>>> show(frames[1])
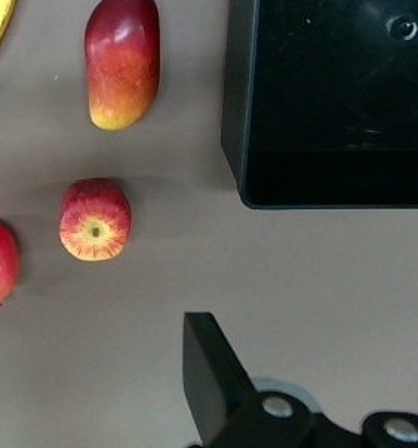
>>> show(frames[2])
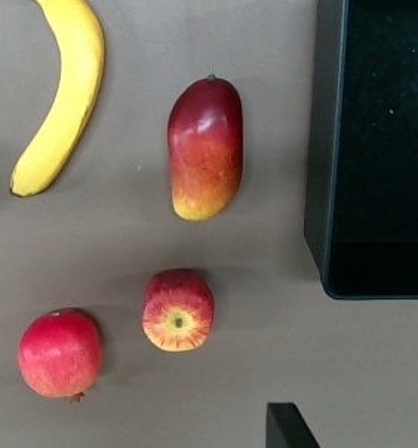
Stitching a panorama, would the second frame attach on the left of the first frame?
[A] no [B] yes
B

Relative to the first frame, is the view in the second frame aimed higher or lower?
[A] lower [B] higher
B

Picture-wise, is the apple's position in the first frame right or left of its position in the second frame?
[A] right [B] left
B

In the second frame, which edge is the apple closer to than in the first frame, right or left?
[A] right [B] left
A

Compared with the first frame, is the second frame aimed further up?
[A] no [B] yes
B

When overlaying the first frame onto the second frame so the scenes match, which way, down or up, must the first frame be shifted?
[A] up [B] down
B

